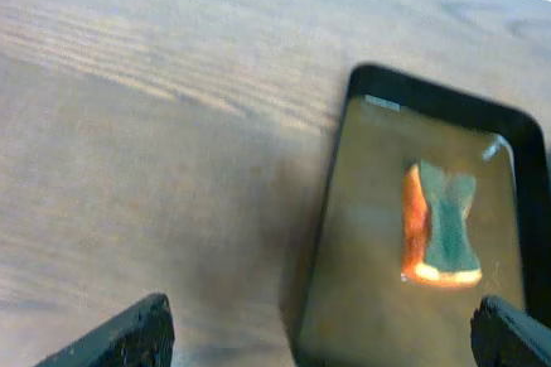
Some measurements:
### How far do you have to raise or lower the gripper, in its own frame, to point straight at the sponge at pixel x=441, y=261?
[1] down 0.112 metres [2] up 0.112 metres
[1] down 0.112 metres

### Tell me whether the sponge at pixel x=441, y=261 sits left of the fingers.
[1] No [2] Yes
[1] No

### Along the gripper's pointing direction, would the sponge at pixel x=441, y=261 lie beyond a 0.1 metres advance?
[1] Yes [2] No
[1] Yes

